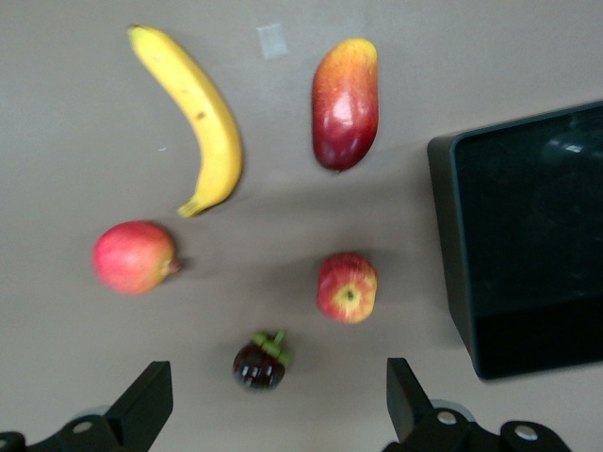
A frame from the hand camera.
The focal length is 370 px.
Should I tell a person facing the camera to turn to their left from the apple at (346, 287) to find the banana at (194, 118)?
no

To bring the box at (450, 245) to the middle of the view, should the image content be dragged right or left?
left

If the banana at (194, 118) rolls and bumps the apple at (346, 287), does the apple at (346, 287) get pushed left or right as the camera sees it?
right

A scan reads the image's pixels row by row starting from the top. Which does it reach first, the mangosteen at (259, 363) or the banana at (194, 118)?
the banana

